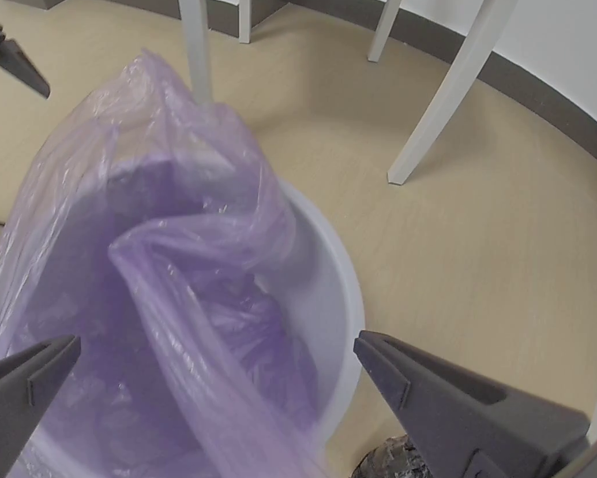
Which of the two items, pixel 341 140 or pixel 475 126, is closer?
pixel 341 140

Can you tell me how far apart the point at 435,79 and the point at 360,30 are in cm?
25.1

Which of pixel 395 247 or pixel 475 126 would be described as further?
pixel 475 126

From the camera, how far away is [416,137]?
17.16 inches

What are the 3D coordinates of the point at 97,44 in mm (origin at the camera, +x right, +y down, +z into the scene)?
(-526, -528, 573)

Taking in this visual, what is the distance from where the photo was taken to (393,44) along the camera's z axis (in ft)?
2.40

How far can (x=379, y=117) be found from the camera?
59.2cm

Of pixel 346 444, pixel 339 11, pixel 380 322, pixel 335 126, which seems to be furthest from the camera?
pixel 339 11

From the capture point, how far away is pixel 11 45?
14.5 cm

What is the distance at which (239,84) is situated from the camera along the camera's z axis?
573mm

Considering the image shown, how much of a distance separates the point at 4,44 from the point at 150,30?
0.65 m

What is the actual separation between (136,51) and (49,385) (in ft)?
2.63

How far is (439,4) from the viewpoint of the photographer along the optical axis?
0.62m

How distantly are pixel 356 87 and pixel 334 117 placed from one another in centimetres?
12.2

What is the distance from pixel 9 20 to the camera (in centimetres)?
58.6

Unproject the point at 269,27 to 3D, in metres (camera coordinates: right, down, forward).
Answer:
(-0.050, -0.563, 0.684)

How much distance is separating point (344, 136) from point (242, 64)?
0.29 m

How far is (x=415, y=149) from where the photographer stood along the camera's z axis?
447 mm

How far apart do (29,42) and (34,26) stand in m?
0.12

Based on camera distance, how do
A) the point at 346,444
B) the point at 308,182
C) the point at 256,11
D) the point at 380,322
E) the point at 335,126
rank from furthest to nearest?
the point at 256,11 → the point at 335,126 → the point at 308,182 → the point at 380,322 → the point at 346,444

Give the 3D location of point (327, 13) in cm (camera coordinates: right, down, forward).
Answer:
(12.3, -64.8, 74.5)

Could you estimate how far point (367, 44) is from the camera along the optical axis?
710mm

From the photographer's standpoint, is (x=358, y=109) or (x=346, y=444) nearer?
(x=346, y=444)
